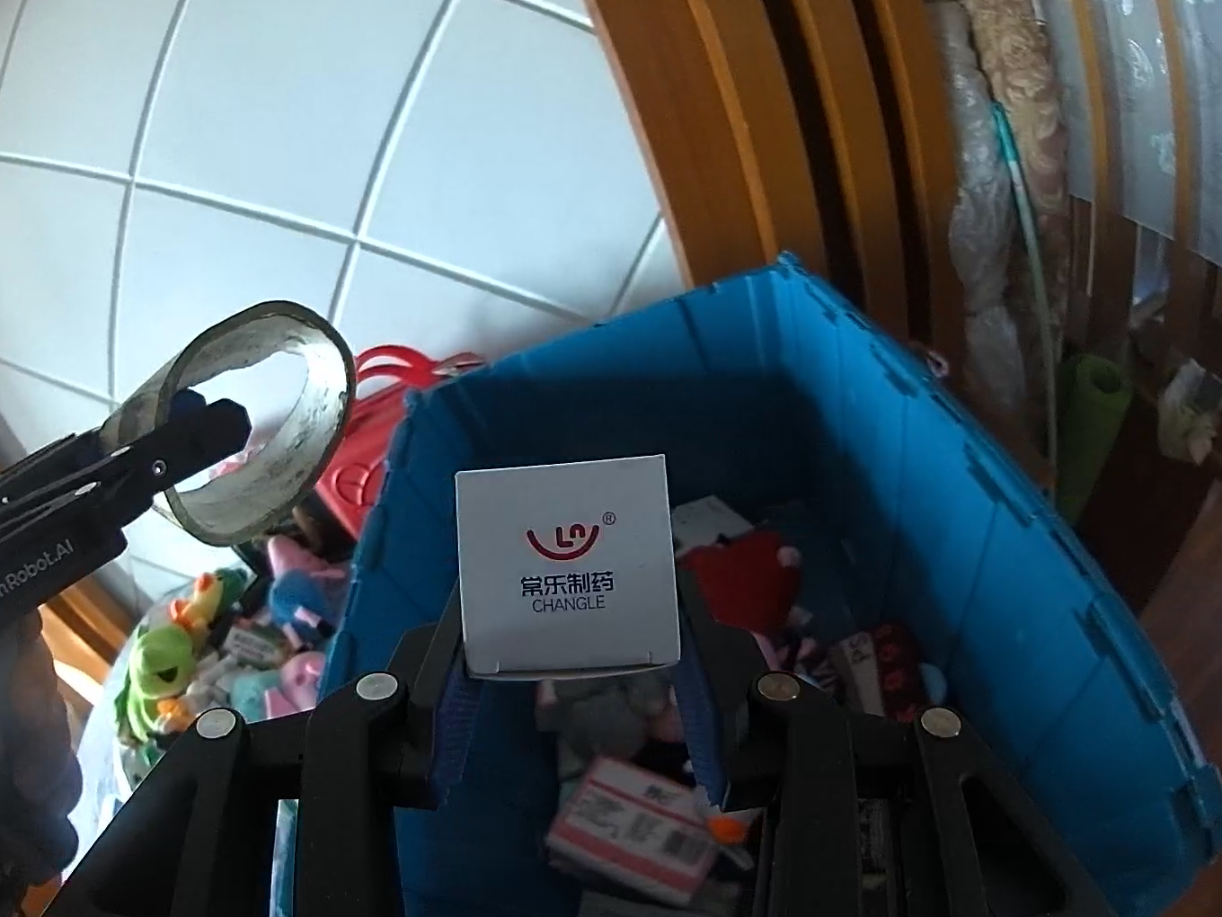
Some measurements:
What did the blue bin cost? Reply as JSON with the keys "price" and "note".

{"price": null, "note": "The price can't be told from the photo."}

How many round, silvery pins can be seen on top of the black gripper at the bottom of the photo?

There are four round pins on the gripper.

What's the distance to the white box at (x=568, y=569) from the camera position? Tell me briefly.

The camera is separated from the white box at (x=568, y=569) by 89 millimeters.

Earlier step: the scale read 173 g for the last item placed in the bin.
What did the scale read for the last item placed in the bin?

The scale read 173 g.

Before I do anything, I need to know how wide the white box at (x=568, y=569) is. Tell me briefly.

In reality, the white box at (x=568, y=569) is 36 millimeters wide.

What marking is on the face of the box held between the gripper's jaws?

It has a red curved logo above Chinese characters and the word "CHANGLE".

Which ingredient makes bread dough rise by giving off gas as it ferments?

Yeast

